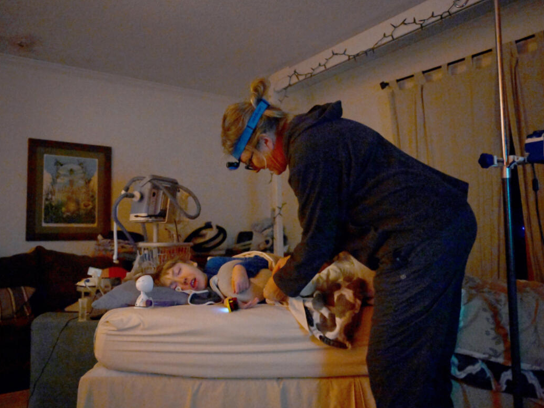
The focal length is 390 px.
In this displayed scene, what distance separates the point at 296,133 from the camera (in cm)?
117

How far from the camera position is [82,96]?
11.6ft

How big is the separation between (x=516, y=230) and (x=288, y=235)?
218 cm

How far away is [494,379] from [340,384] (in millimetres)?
507

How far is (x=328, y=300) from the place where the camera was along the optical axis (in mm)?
1470

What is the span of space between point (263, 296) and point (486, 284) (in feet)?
3.06

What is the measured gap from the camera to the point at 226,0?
252 centimetres

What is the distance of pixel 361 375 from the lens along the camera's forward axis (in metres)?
1.40

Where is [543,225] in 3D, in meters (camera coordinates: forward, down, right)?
(2.26, 0.13, 1.59)

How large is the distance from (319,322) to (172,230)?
5.66 ft

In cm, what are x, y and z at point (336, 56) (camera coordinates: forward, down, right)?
(320, -120, 53)

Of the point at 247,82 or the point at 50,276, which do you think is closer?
the point at 50,276

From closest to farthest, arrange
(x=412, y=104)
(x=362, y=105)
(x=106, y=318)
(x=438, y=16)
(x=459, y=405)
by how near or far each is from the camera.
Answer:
(x=459, y=405) → (x=106, y=318) → (x=438, y=16) → (x=412, y=104) → (x=362, y=105)

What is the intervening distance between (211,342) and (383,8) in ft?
7.97

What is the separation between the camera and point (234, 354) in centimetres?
144

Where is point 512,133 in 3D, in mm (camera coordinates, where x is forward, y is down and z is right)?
(2383, -432, 1484)

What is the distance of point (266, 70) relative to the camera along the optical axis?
366 cm

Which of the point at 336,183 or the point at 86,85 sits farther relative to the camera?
the point at 86,85

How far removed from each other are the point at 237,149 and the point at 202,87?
295cm

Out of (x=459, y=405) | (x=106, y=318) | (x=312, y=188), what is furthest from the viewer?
(x=106, y=318)

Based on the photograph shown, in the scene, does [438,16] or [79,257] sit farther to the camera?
[79,257]

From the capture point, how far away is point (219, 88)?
13.4ft

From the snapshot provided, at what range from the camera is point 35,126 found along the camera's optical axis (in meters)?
3.32
